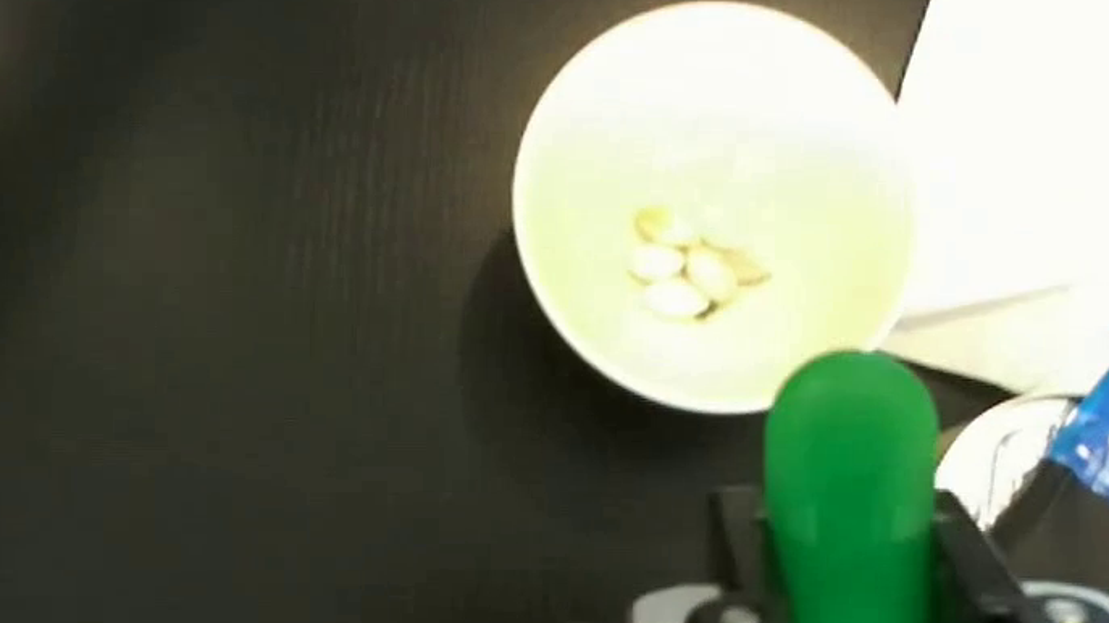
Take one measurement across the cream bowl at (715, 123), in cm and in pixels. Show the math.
True size ≈ 11.1 cm
Edges: (512, 208), (912, 208)
Apparent size = 912 - 512 = 400 px
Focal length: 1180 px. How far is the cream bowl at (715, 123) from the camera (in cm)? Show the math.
Depth = focal length * true size / apparent size = 1180 * 11.1 / 400 = 32.7 cm
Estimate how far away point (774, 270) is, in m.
0.38
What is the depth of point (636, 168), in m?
0.37
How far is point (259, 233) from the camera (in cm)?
37.4
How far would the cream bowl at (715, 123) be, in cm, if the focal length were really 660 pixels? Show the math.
Depth = focal length * true size / apparent size = 660 * 11.1 / 400 = 18.3 cm
